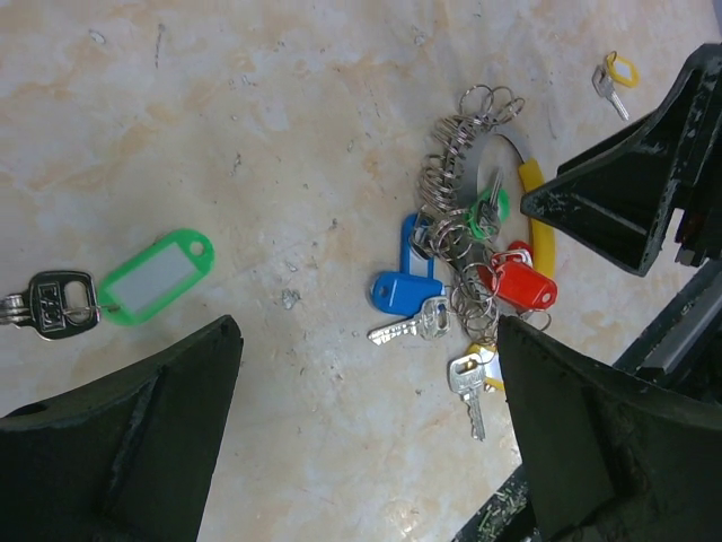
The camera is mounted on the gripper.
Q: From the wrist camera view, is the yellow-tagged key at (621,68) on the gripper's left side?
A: Nope.
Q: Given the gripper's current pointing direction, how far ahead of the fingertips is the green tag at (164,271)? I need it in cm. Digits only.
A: 3.1
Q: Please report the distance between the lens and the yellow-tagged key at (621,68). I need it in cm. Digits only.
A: 36.7
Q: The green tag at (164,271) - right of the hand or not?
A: Nope.
